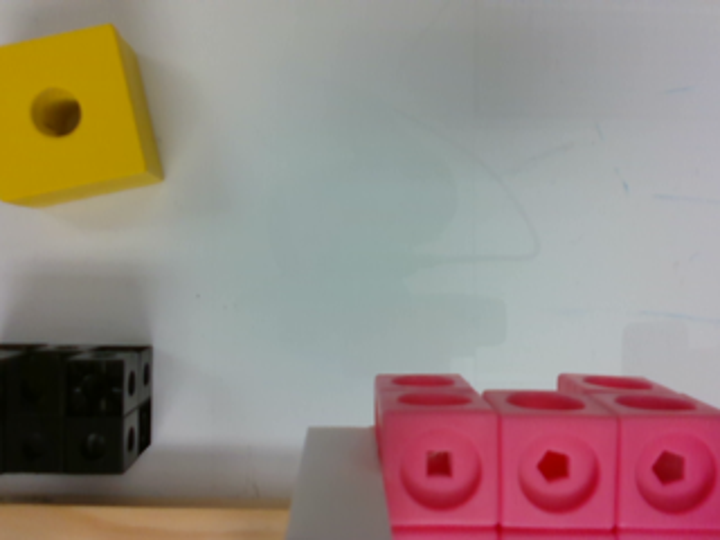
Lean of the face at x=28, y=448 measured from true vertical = 84 degrees
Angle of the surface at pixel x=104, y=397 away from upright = 85 degrees
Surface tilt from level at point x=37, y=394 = 4 degrees
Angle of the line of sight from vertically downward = 3 degrees
